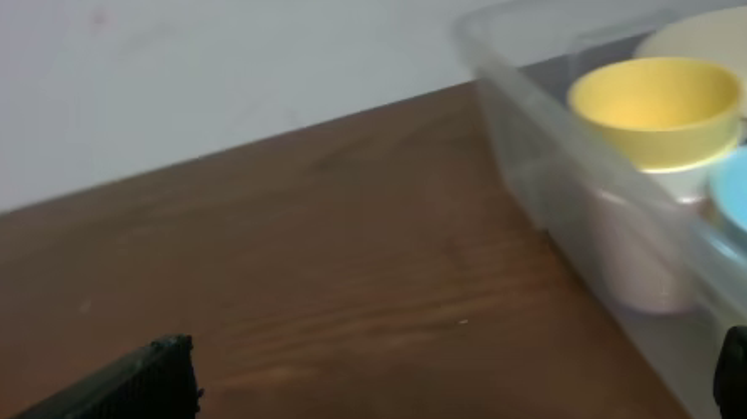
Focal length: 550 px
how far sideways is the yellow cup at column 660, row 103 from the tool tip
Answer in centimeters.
With respect to the gripper tips, the lateral displacement of the yellow cup at column 660, row 103 is 10.6cm right.

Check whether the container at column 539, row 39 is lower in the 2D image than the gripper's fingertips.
No.

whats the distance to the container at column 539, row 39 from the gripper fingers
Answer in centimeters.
The container at column 539, row 39 is located 33.6cm from the end effector's fingertips.

